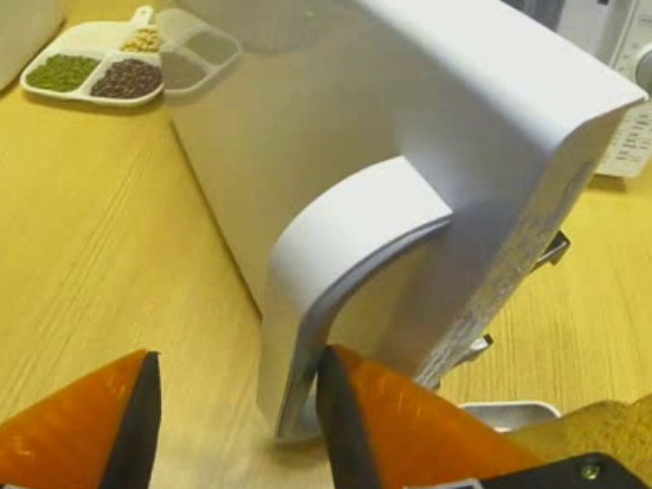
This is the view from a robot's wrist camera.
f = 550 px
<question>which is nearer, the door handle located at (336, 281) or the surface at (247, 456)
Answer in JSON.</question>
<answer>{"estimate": "door handle located at (336, 281)"}</answer>
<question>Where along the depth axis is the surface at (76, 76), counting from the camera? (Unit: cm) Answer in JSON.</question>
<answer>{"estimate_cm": 48.9}</answer>
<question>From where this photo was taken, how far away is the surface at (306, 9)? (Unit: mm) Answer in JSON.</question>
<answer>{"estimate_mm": 150}</answer>
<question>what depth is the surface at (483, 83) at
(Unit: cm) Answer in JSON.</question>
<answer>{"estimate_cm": 10.0}</answer>
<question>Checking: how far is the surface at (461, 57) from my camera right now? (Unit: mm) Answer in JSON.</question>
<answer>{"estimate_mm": 104}</answer>
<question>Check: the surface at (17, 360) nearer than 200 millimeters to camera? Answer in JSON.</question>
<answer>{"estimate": false}</answer>
